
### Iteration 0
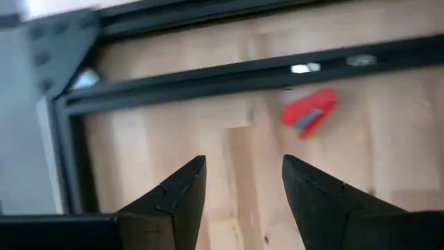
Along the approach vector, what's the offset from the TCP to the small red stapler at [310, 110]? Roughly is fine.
56 millimetres.

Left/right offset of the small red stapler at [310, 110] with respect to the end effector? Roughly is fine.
Right: 49 millimetres.


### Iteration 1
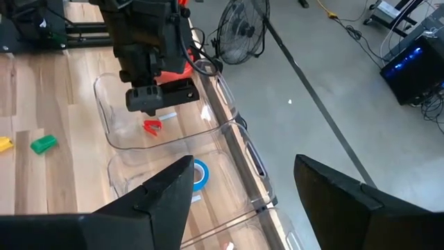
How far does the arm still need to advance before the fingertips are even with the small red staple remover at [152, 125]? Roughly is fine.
382 millimetres.

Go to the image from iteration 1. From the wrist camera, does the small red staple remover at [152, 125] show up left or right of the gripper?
Left.


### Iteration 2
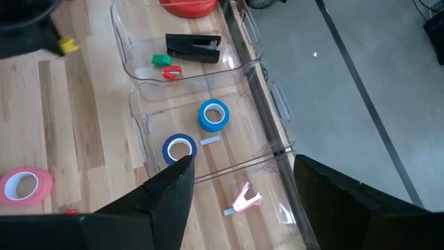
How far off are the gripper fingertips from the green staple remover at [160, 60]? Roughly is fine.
413 millimetres.

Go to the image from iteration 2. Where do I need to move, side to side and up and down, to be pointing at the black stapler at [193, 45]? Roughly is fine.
Left: 83 millimetres, up: 46 millimetres.

